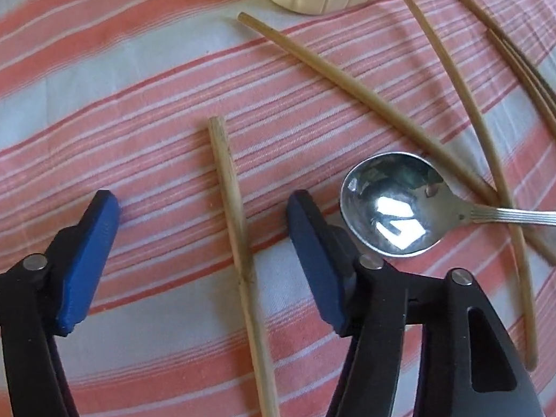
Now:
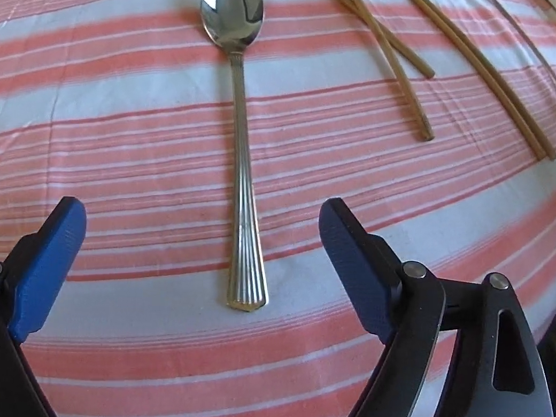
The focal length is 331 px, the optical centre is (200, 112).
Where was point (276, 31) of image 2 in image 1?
hidden
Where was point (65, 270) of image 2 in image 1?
on the gripper
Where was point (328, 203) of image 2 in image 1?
on the gripper
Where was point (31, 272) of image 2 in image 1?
on the gripper
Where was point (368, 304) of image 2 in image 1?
on the gripper
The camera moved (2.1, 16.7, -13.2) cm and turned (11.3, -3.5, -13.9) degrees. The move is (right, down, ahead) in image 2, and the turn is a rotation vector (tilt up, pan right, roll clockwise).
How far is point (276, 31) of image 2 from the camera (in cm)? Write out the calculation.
Same point in image 1: hidden, so can't triangulate
Estimated depth ≈ 20.2 cm
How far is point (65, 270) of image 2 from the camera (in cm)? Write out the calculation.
Same point in image 1: it moves with the camera, so can't triangulate
Estimated depth ≈ 8.9 cm
